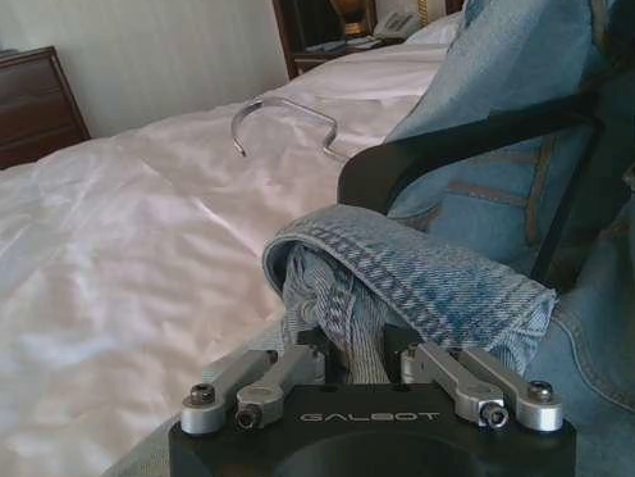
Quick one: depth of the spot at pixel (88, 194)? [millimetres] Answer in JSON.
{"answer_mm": 1024}
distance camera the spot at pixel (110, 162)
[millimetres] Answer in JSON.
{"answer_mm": 1197}
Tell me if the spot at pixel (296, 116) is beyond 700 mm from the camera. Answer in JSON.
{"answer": true}
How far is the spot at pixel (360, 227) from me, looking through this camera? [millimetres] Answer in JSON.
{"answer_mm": 238}
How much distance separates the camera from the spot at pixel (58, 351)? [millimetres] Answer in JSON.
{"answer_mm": 549}
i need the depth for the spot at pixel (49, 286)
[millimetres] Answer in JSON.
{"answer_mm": 687}
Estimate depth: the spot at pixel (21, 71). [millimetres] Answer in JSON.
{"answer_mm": 2521}
